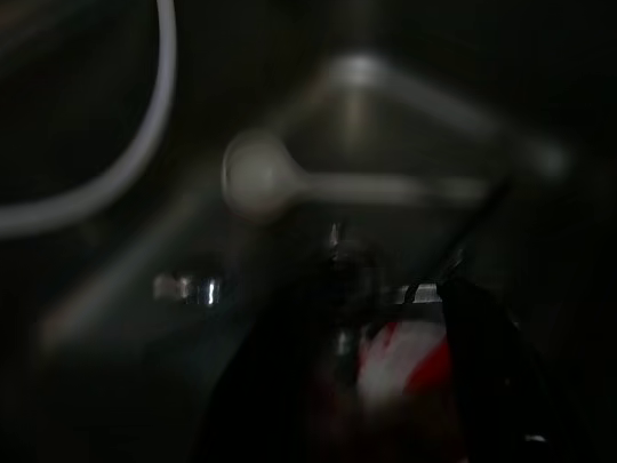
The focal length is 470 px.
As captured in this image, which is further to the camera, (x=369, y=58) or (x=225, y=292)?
(x=369, y=58)

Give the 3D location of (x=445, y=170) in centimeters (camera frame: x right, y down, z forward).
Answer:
(13.0, -5.8, 42.7)

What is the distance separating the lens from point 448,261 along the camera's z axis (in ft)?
1.257

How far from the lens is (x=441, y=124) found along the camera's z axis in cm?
44.7

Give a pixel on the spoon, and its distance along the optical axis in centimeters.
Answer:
(258,174), 40.5 centimeters

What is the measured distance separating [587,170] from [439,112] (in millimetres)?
148

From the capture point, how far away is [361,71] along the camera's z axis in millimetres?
467

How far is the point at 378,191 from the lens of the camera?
1.378ft

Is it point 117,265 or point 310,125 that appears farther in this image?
point 310,125

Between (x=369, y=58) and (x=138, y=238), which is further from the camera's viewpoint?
(x=369, y=58)

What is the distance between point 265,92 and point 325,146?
7.5 centimetres

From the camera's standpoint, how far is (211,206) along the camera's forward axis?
1.356 feet

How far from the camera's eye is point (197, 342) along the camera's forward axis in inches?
14.34

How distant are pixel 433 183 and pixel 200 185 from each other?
214 mm

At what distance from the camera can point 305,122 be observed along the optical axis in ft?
1.477

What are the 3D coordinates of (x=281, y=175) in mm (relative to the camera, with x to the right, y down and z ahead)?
(-24, -51, 415)

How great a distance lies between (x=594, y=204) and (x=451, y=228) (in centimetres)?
12.8

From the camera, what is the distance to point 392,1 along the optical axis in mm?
413
